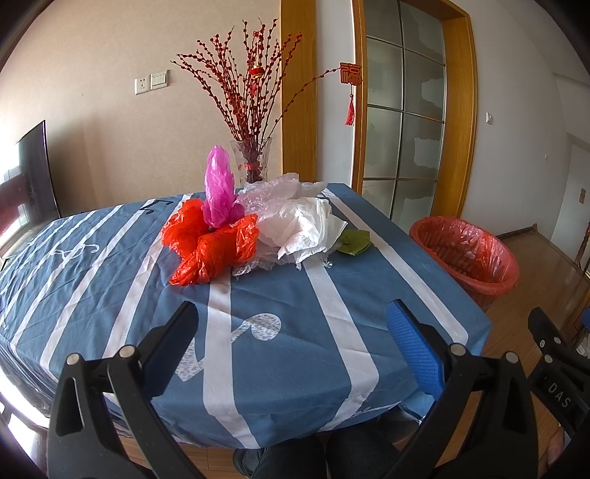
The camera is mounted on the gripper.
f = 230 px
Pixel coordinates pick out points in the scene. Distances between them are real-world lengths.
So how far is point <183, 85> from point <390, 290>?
1.058 metres
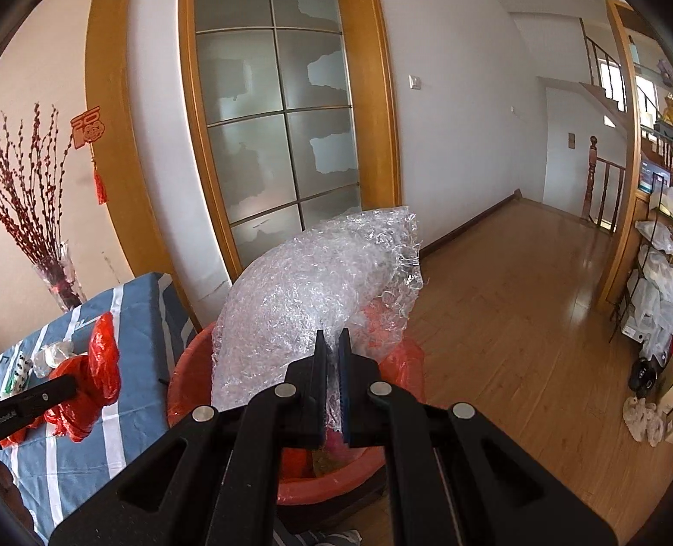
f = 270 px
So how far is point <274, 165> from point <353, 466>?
1.335 metres
